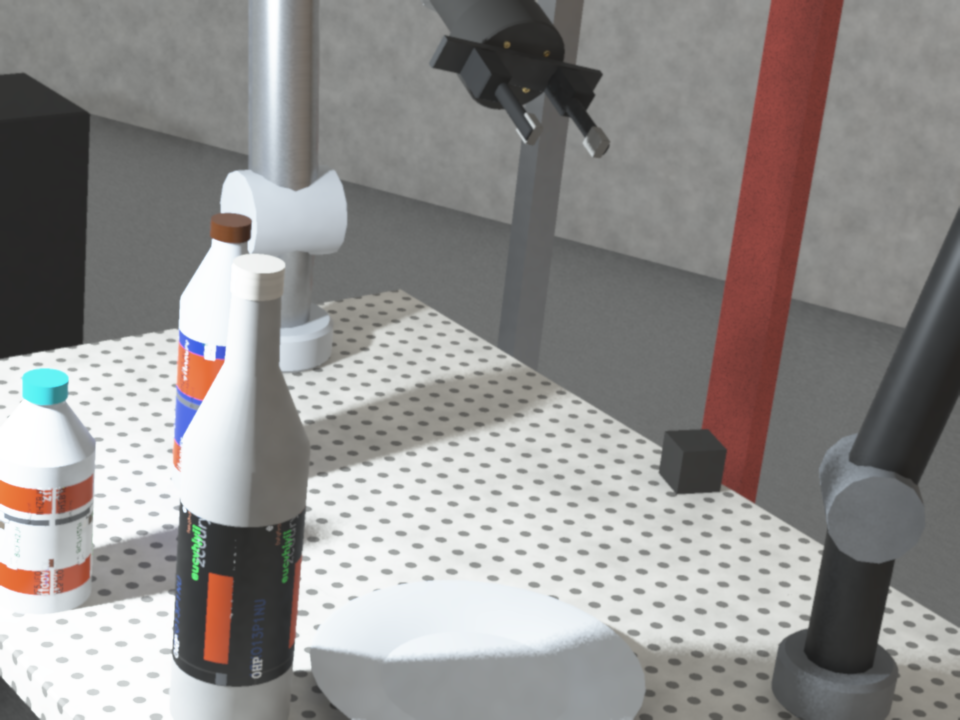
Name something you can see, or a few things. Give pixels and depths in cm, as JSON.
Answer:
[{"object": "cube", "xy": [692, 461], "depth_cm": 163.8}, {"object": "bottle", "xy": [46, 500], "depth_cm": 134.6}]

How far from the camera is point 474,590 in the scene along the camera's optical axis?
4.724ft

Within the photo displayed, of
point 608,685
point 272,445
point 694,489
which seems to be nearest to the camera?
point 272,445

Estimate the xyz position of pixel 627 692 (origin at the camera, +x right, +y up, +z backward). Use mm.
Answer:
(96, -216, -1339)

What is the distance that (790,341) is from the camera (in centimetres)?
447.9

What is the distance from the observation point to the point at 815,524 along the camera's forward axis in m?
3.682

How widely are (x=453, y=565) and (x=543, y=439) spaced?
0.240 metres

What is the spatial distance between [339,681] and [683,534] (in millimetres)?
370

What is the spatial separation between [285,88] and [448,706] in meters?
0.612

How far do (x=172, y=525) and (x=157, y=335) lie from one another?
1.159 ft

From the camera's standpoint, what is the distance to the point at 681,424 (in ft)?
13.182

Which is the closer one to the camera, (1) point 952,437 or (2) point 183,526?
(2) point 183,526

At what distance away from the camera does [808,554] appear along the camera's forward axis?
1.576 m

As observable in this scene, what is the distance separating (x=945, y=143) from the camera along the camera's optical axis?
4.452 meters

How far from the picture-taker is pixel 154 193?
492.5cm

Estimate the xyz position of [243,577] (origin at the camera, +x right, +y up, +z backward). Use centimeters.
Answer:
(-14.0, -12.9, -122.2)

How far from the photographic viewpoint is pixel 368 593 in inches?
55.79

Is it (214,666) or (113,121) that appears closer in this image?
(214,666)
